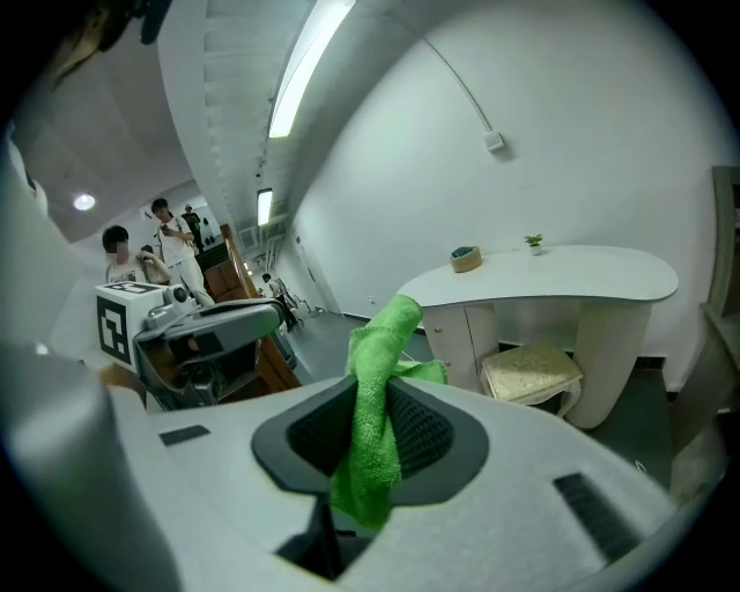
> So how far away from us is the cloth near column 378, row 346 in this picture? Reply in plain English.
The cloth near column 378, row 346 sits about 11.1 centimeters away.
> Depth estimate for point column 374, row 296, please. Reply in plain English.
Its depth is about 226.1 centimeters.
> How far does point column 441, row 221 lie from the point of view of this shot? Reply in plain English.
Looks like 111.1 centimeters.
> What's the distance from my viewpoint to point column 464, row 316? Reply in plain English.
72.1 centimeters from the camera.
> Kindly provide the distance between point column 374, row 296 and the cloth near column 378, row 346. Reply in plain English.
Estimated: 215.1 centimeters.
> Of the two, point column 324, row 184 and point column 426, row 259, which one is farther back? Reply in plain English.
My answer is point column 324, row 184.
